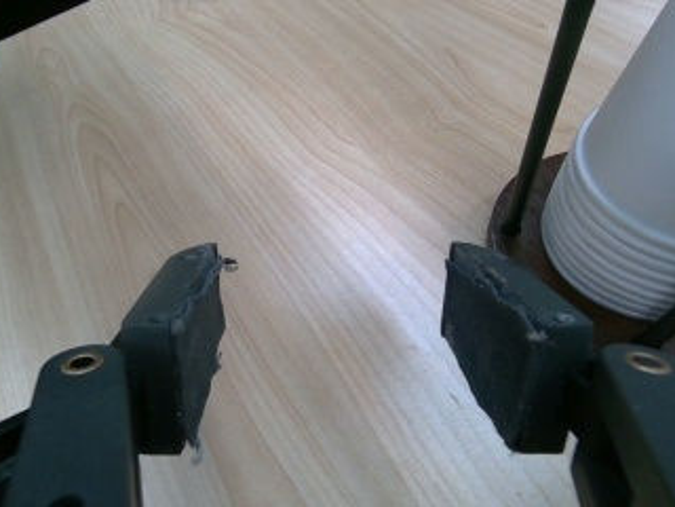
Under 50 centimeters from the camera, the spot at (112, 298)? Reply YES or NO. YES.
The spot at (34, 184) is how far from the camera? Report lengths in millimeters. 271
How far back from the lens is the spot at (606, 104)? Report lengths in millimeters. 157
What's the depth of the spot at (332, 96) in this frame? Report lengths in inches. 11.3
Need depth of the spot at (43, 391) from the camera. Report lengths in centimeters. 5.8
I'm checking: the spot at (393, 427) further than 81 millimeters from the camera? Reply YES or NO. YES.
